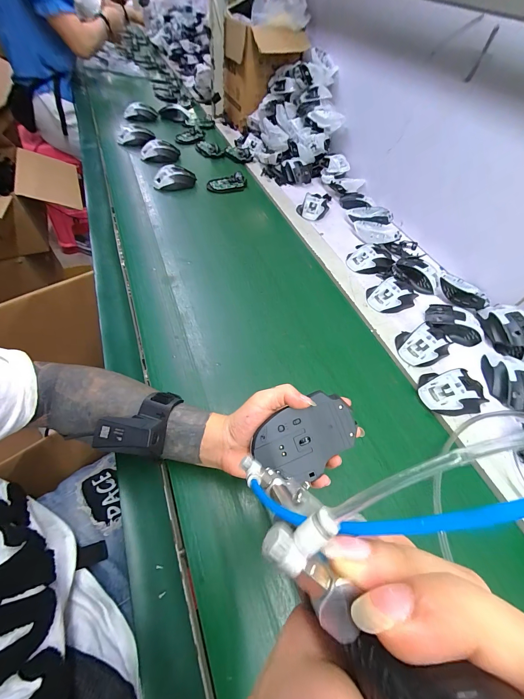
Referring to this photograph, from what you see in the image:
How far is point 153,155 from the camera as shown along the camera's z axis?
2.684 ft

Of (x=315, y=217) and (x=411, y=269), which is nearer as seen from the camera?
(x=411, y=269)

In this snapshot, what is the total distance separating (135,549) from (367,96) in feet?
3.941

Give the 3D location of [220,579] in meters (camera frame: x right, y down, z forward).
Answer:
(-0.045, 0.250, 0.298)

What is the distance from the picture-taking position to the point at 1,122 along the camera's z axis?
50.66 inches

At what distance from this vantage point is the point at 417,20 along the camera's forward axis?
607 mm

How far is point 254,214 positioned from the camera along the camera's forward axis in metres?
0.739

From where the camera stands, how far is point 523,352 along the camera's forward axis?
0.494m

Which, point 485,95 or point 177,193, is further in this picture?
point 177,193

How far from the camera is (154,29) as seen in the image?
1501mm

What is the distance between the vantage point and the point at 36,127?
3.969ft

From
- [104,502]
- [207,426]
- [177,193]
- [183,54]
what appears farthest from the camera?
[183,54]

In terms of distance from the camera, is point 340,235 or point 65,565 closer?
point 65,565

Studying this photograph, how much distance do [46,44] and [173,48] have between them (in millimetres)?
692

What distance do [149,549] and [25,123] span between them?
1.789 meters

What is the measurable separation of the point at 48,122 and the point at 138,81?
42.6cm

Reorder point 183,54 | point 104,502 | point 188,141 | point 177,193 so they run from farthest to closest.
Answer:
point 183,54 > point 188,141 > point 177,193 > point 104,502

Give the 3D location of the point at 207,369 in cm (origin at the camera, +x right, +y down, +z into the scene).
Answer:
(-8.7, 3.2, 44.3)

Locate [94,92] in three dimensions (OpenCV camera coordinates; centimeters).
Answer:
(-70.6, -108.2, 115.5)

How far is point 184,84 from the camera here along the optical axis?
1273 millimetres

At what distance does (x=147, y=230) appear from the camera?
0.628 meters

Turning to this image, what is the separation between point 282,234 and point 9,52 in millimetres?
1456

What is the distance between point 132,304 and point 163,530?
0.379 meters
